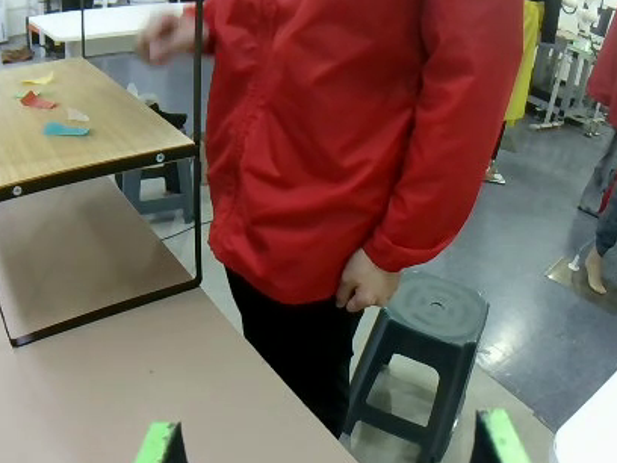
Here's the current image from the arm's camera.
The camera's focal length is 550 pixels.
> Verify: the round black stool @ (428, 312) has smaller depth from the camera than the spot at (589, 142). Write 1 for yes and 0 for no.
1
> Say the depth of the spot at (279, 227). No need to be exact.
around 65 cm
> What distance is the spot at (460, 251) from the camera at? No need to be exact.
around 236 cm
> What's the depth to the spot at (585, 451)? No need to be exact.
around 43 cm
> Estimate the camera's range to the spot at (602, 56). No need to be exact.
around 193 cm
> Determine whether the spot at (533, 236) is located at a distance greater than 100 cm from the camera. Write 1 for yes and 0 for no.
1
